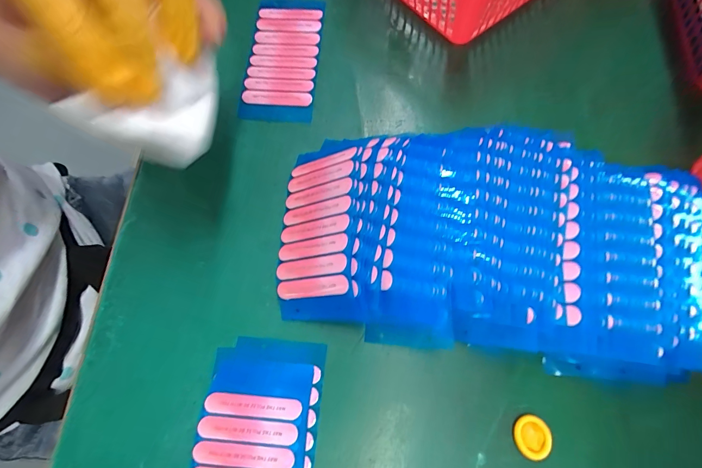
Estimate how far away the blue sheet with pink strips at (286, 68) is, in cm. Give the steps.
Edges: (289, 0), (274, 121)
Real size ≈ 9.4 cm
Size in the image = √((289 - 274)² + (121 - 0)²) = 122 px
Focal length ≈ 330 px
Distance from the camera = focal length · real size / size in the image = 330 · 9.4 / 122 = 25.4 cm
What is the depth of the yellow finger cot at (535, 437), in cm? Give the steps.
Edges: (533, 414), (533, 462)
Real size ≈ 2.6 cm
Size in the image = 462 - 414 = 48 px
Distance from the camera = focal length · real size / size in the image = 330 · 2.6 / 48 = 17.9 cm
